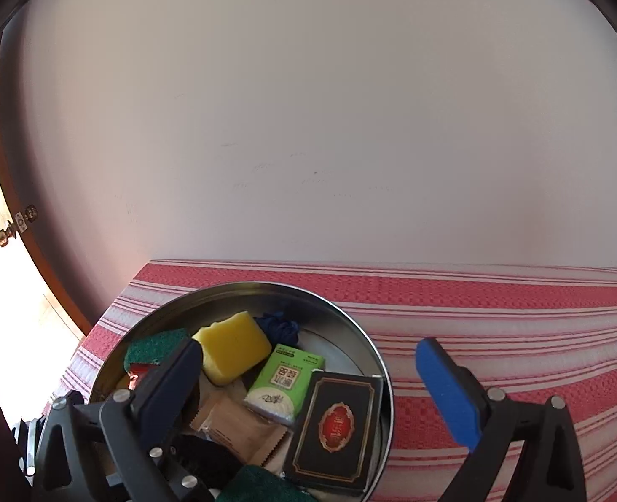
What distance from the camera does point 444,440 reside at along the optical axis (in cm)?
15.1

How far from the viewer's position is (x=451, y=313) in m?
0.269

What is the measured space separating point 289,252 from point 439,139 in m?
0.255

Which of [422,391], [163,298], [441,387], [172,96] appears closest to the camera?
[441,387]

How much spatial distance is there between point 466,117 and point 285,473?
363mm

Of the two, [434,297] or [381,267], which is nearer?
[434,297]

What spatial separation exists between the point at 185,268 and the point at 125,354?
0.755ft

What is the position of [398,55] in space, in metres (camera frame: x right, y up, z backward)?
(0.094, 0.208, -0.202)

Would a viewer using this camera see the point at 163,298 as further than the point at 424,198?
Yes

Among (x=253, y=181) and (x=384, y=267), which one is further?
(x=384, y=267)

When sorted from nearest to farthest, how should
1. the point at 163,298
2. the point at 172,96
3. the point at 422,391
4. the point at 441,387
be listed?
the point at 441,387, the point at 422,391, the point at 172,96, the point at 163,298

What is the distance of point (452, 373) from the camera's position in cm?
7.3

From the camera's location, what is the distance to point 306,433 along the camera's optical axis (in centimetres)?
13.6

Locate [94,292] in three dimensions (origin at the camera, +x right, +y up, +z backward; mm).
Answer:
(-669, -117, -592)

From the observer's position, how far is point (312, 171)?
301mm

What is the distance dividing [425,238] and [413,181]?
0.083 meters

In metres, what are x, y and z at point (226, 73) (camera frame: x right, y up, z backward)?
(-0.095, 0.210, -0.241)

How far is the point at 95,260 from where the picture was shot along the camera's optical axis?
1.629ft

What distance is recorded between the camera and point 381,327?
0.271m

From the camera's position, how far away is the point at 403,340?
0.826 ft

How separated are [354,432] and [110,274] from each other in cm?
65.8

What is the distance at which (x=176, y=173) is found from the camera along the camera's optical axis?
33.0 cm

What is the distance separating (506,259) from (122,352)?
51.0 cm
